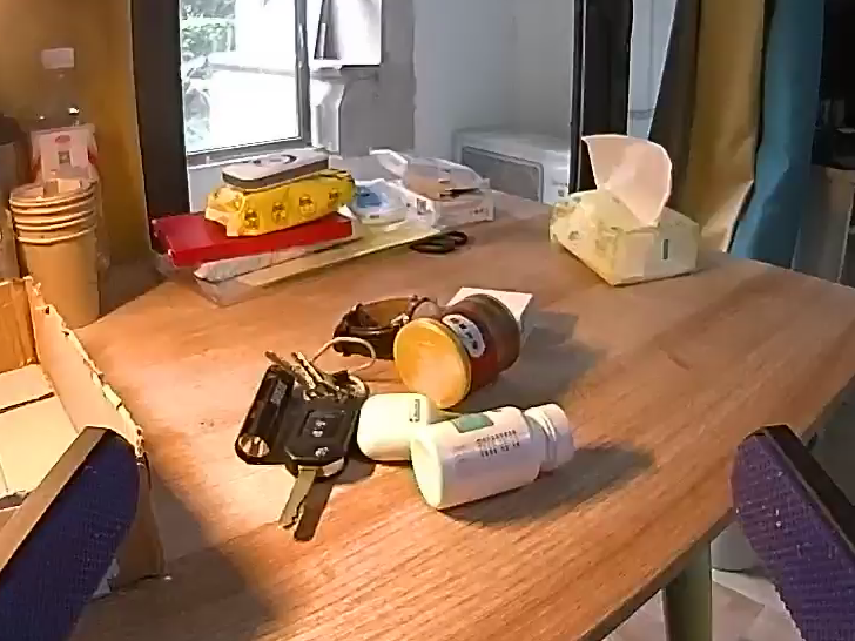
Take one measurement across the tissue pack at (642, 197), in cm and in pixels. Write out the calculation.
True size ≈ 12.8 cm
Endpoints: (606, 283), (664, 148)
Size in pixels = √((664 − 606)² + (283 − 148)²) = 147 px
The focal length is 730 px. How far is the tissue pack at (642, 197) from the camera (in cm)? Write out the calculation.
Distance = focal length × true size / size in pixels = 730 × 12.8 / 147 = 63.6 cm
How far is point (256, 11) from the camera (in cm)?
260.6
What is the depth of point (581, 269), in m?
0.66
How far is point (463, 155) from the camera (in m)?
2.82
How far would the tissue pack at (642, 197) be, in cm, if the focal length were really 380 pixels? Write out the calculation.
Distance = focal length × true size / size in pixels = 380 × 12.8 / 147 = 33.1 cm
